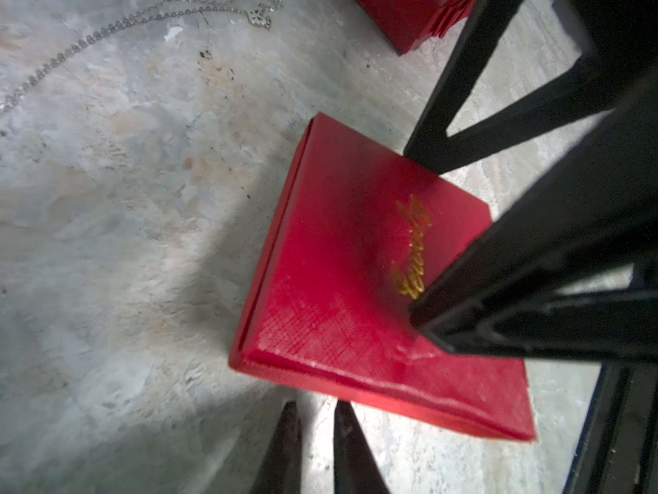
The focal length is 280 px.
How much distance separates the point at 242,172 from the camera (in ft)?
0.409

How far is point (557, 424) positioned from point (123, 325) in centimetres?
21.5

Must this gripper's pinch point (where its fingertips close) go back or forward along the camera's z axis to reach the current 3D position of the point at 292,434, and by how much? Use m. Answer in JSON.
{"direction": "back", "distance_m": 0.019}

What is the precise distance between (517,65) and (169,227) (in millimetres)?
297

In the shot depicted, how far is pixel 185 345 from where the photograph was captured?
9.8cm

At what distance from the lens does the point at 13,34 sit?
0.342 feet

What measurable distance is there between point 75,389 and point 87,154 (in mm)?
79

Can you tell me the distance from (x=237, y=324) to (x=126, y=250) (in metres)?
0.048

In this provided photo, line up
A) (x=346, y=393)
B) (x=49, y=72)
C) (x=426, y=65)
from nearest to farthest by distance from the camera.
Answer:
(x=346, y=393)
(x=49, y=72)
(x=426, y=65)

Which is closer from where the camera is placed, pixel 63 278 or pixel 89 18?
pixel 63 278

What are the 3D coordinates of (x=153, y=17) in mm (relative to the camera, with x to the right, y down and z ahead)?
(-83, -101, 129)

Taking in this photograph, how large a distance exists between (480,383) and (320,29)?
188 mm

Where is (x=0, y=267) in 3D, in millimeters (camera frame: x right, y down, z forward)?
(-106, 6, 84)

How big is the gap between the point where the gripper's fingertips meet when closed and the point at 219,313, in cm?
4.8

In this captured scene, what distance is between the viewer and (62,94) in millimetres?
105

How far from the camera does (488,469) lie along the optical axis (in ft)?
0.430

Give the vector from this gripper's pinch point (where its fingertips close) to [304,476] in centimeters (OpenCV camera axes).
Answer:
(-0.5, 2.7, 0.6)

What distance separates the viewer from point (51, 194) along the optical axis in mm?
95

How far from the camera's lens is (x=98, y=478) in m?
0.080

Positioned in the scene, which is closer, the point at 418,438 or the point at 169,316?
the point at 169,316

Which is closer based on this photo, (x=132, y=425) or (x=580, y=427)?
(x=132, y=425)

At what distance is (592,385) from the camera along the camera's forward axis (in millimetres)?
174

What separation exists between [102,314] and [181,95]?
0.093 metres

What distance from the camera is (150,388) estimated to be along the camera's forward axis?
9.0 cm

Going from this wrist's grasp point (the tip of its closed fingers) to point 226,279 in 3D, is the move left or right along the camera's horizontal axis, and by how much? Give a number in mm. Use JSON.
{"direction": "left", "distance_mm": 37}

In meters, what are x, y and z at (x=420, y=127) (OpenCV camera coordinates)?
(0.038, -0.047, 0.120)

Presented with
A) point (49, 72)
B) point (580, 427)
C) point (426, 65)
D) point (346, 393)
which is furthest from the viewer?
point (426, 65)
